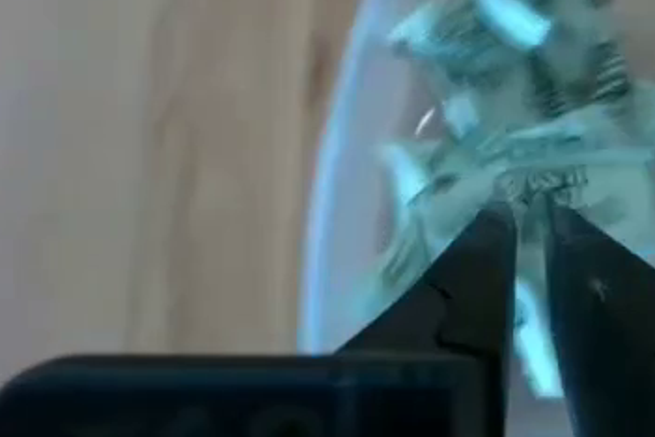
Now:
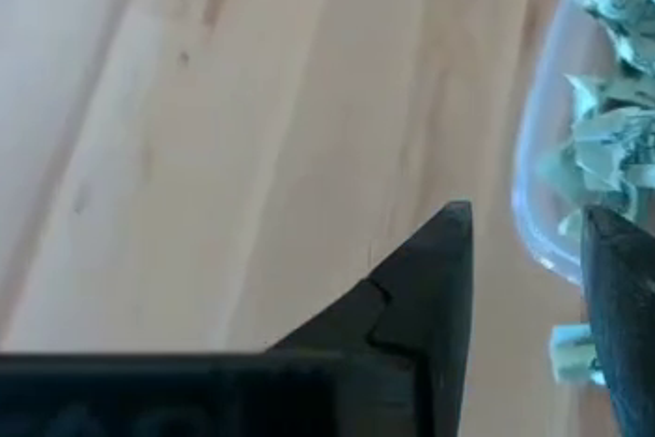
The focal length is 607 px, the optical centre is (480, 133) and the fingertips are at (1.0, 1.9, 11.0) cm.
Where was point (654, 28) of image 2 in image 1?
[491, 63]
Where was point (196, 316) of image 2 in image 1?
out of view
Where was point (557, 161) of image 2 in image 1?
[375, 288]
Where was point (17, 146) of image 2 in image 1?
out of view
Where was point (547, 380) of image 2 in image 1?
out of view
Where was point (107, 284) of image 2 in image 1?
out of view
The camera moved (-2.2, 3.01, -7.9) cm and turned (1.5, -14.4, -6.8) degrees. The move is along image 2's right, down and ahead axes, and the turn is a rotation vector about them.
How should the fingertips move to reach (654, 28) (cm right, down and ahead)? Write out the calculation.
Match in image 1: (491, 63)
Lens distortion: small
With the camera's turn undone = (491, 63) rotated by (-1.5, 14.4, 6.8) degrees = (655, 88)
Disparity in y = 88 - 28 = 60 px
Pixels from centre = 88 - 133 = -45 px
Depth = (focal length × move down - pixels from centre × move ahead) / disparity = (607 × 3.01 - (-45) × (-7.9)) / 60 = (1827.07 - 355.5) / 60 = 1471.57 / 60 = 24.5 cm
Right of the camera = (x - centre x) × depth / focal length = (654 - 480) × 24.5 / 607 = 7.0 cm
Down from the camera = (y - centre y) × depth / focal length = (28 - 133) × 24.5 / 607 = -4.2 cm
Offset = (right, down, depth) - fingertips = (7.0, -4.2, 24.5) - (1.0, 1.9, 11.0) = (6.0, -6.1, 13.5) cm
Is that point where the fingertips would close? no
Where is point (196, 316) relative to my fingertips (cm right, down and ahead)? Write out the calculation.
Match in image 1: out of view, so can't triangulate
Depth by eye ≈ 23.7 cm
Right of the camera = (x - centre x) × depth / focal length = (196 - 480) × 23.7 / 607 = -11.1 cm
Down from the camera = (y - centre y) × depth / focal length = (316 - 133) × 23.7 / 607 = 7.1 cm
Offset = (right, down, depth) - fingertips = (-11.1, 7.1, 23.7) - (1.0, 1.9, 11.0) = (-12.1, 5.2, 12.7) cm
Is that point where the fingertips would close? no
